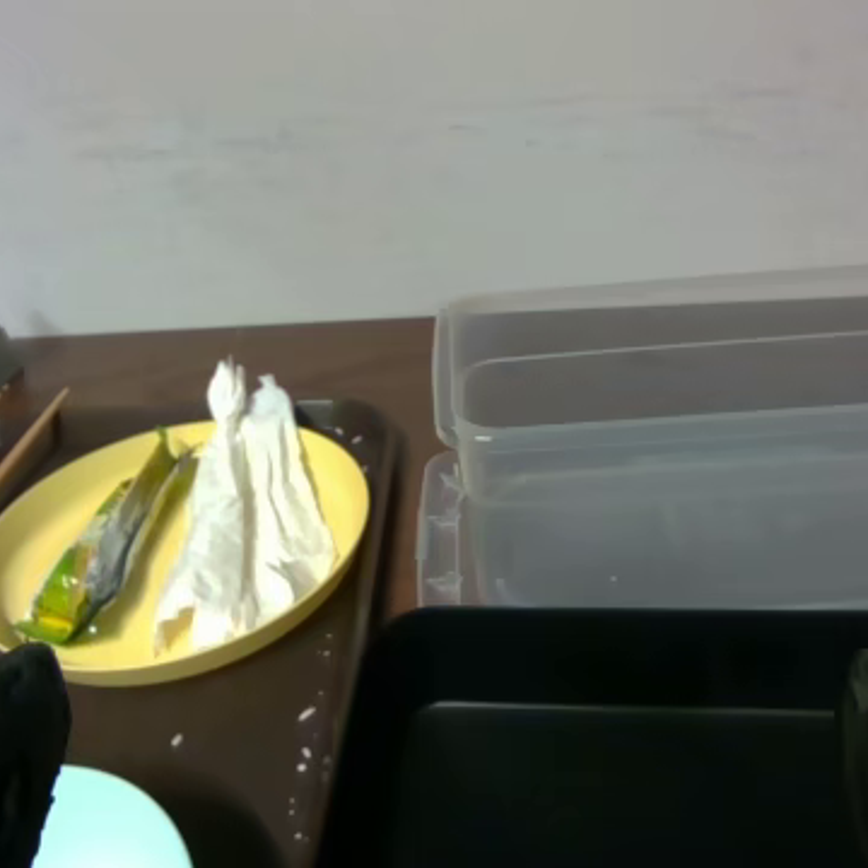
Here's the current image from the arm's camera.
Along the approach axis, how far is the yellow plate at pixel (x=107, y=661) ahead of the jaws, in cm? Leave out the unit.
17.9
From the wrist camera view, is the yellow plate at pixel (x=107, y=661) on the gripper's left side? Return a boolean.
True
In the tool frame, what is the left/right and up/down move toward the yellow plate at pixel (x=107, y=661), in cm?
left by 13.9; down by 14.8
